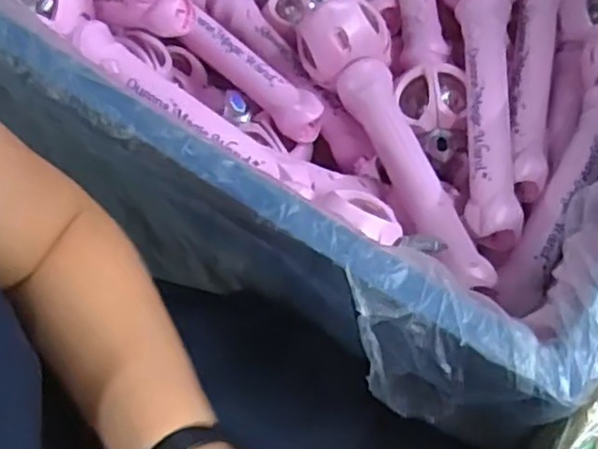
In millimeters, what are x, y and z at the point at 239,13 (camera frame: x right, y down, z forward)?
(-64, -225, 722)

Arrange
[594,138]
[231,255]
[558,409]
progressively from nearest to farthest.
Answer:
[558,409] → [231,255] → [594,138]

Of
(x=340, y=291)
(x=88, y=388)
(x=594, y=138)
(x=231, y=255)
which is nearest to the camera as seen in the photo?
(x=88, y=388)

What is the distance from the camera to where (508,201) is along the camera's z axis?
57.8 centimetres

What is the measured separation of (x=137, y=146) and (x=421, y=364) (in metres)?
0.22

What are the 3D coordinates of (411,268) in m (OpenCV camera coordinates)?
(0.065, 0.025, 0.393)

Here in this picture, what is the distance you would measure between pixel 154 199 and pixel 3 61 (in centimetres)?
14.6

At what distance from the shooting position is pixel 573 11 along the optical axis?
720 mm

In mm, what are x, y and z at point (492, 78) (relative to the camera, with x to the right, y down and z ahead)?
(176, -133, 619)

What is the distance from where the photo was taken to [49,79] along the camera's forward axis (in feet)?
1.49

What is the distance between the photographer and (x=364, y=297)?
38.5 cm

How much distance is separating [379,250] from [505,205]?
223mm

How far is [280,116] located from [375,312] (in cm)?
33.0

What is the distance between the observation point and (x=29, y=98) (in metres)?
0.47

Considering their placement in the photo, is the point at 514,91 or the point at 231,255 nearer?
the point at 231,255

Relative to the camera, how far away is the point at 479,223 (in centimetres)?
58.1

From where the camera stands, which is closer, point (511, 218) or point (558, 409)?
point (558, 409)

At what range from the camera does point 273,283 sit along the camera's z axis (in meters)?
0.54

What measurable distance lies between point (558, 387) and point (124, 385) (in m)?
0.22

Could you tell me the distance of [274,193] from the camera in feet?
1.36

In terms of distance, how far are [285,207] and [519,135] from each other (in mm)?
309

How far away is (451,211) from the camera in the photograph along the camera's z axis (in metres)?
0.56

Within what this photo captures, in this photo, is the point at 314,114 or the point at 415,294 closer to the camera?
the point at 415,294
